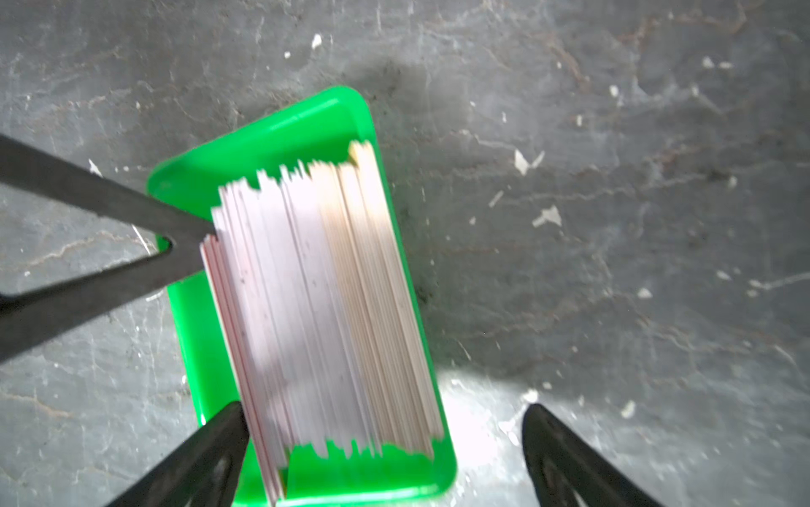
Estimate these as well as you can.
Identify whether the credit cards near (324, 298) is left or right of the gripper in the image.

left

